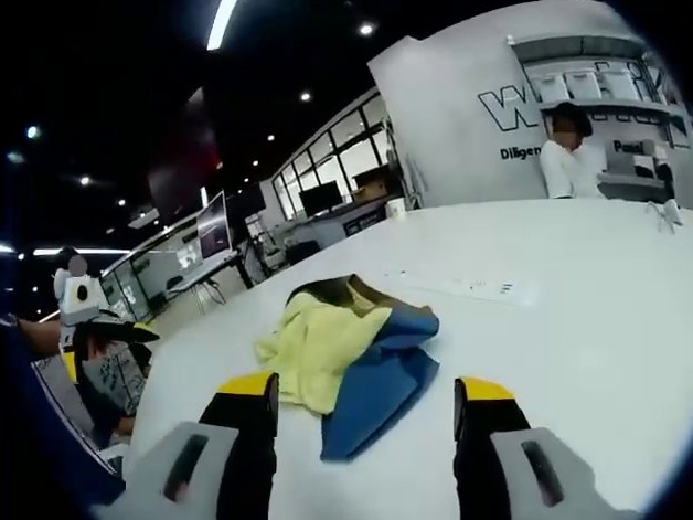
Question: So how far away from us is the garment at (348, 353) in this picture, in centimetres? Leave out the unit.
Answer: 21.8

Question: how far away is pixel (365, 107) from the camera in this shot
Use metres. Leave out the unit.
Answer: 3.413

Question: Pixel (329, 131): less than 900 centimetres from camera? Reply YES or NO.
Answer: YES

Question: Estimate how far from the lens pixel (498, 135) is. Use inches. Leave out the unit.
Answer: 69.4

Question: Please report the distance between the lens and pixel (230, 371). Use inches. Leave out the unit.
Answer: 12.2

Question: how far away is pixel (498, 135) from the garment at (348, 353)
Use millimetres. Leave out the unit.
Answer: 2574

